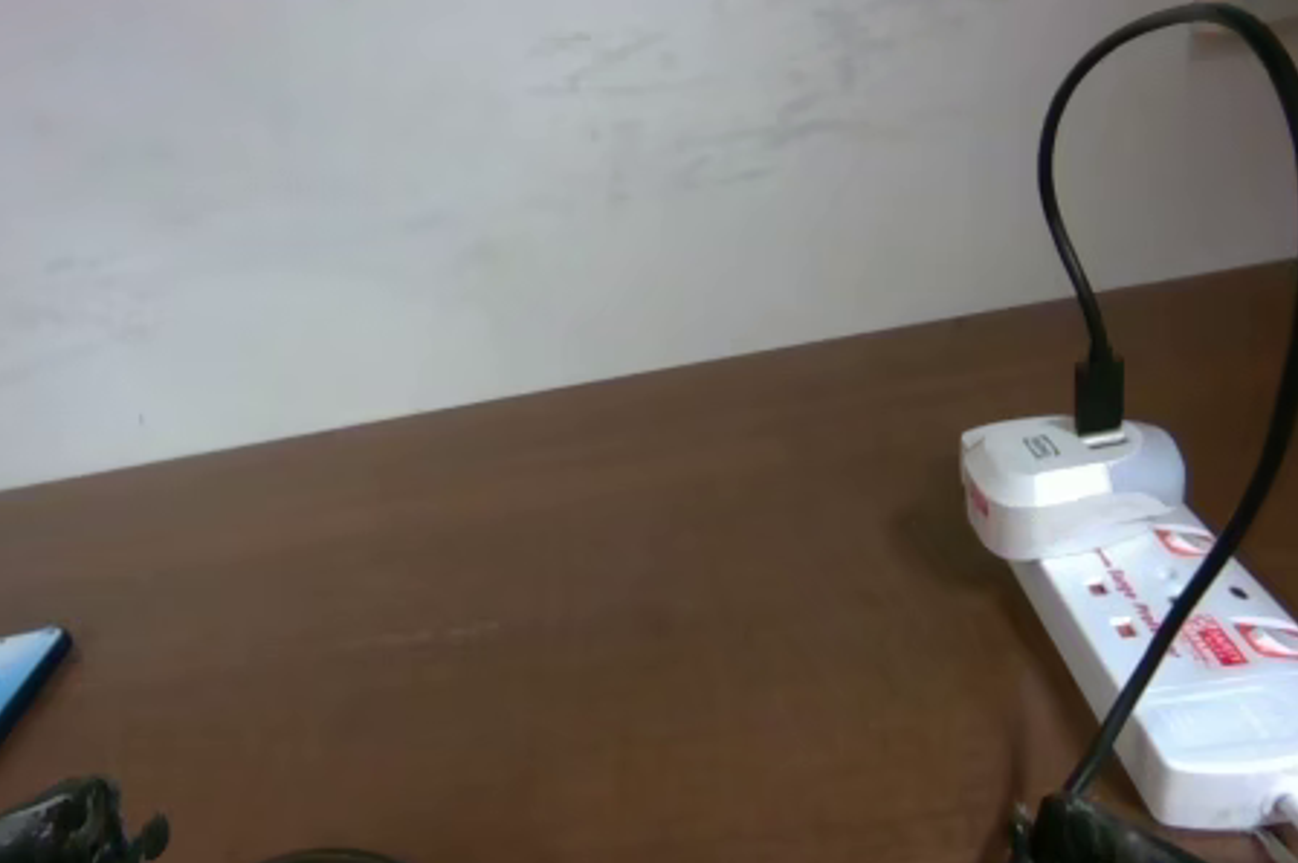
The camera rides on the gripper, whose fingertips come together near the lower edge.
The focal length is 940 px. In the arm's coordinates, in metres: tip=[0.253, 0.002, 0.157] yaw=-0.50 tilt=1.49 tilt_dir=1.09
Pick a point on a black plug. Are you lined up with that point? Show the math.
Black plug: pixel (1099, 427)
Where the gripper would land if lowered vertically: below the image
Error right in the image: about 0.167 m
Error up in the image: about 0.244 m
Image right, in the arm's axes = (cos(yaw), sin(yaw)) = (cos(-0.50), sin(-0.50)) = (0.878, -0.479)
Image up, in the arm's axes = (-sin(yaw), cos(yaw)) = (0.479, 0.878)
Move = error right * image right + error up * image up = 0.167 * (0.878, -0.479) + 0.244 * (0.479, 0.878) = (0.264, 0.134) m
Target = tip + move = (0.253, 0.002) + (0.264, 0.134) = (0.517, 0.136) m
Length of the move = sqrt(0.264^2 + 0.134^2) = 0.296 m
Lined up (within 0.02 m)? 0.296 >= 0.02, so no
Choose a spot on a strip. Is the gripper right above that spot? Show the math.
Strip: pixel (1253, 728)
Where the gripper would land if lowered vertically: below the image
Error right in the image: about 0.159 m
Error up in the image: about 0.130 m
Image right, in the arm's axes = (cos(yaw), sin(yaw)) = (cos(-0.50), sin(-0.50)) = (0.878, -0.479)
Image up, in the arm's axes = (-sin(yaw), cos(yaw)) = (0.479, 0.878)
Move = error right * image right + error up * image up = 0.159 * (0.878, -0.479) + 0.130 * (0.479, 0.878) = (0.202, 0.038) m
Target = tip + move = (0.253, 0.002) + (0.202, 0.038) = (0.455, 0.040) m
Length of the move = sqrt(0.202^2 + 0.038^2) = 0.206 m
Lined up (within 0.02 m)? 0.206 >= 0.02, so no
